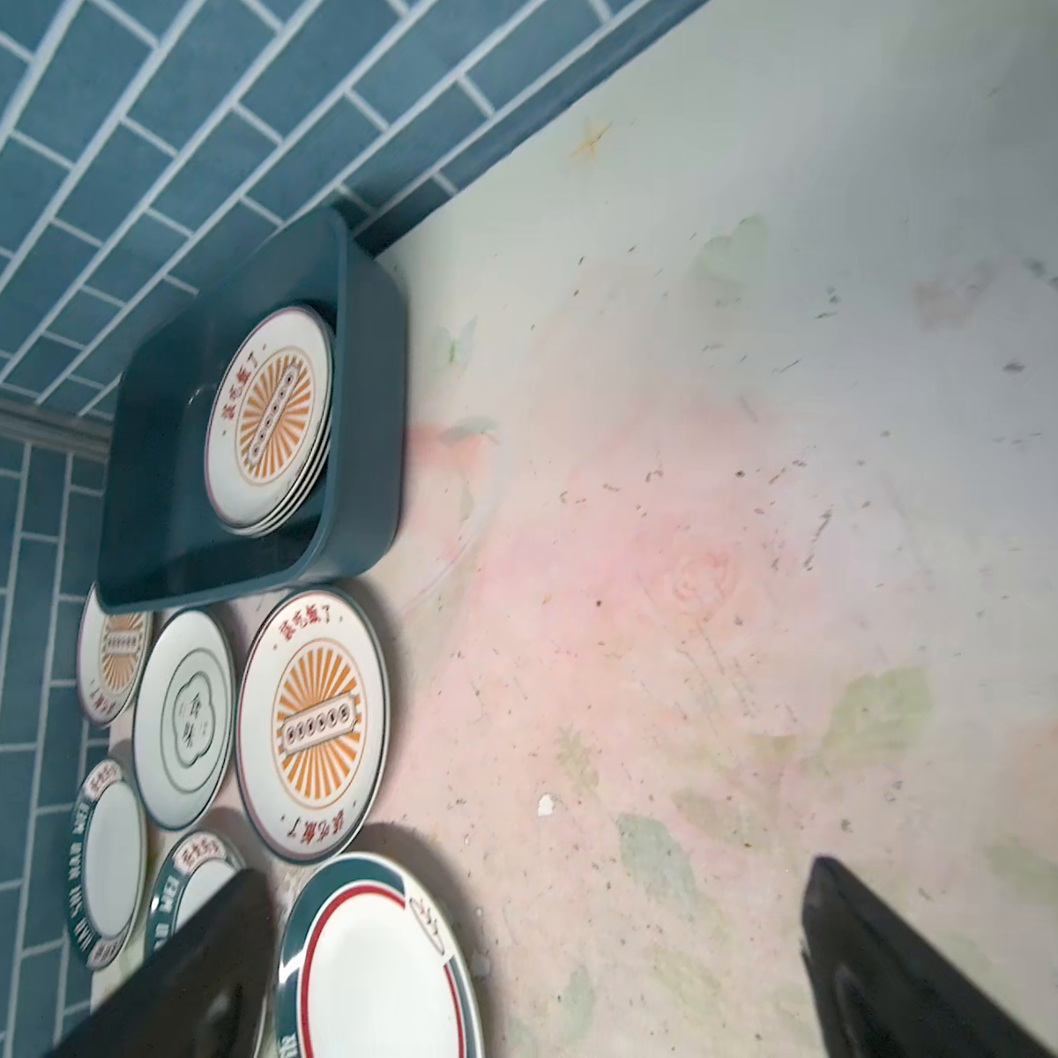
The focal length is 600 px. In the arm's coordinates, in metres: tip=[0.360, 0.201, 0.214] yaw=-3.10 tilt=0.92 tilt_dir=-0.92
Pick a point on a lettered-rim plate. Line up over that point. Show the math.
Lettered-rim plate: pixel (357, 875)
Spot straight below the gripper: (811, 779)
Gap right in the picture ≈ -0.277 m
Gap up in the picture ≈ -0.069 m
Picture right, in the arm's axes = (cos(yaw), sin(yaw)) = (cos(-3.10), sin(-3.10)) = (-0.999, -0.042)
Picture up, in the arm's axes = (-sin(yaw), cos(yaw)) = (0.042, -0.999)
Move = gap right × picture right + gap up × picture up = -0.277 × (-0.999, -0.042) + (-0.069) × (0.042, -0.999) = (0.274, 0.081) m
Goal = tip + move = (0.360, 0.201) + (0.274, 0.081) = (0.634, 0.282) m
Distance to move = √(0.274² + 0.081²) = 0.286 m
Lined up before moving (within 0.02 m)? 0.286 ≥ 0.02, so no
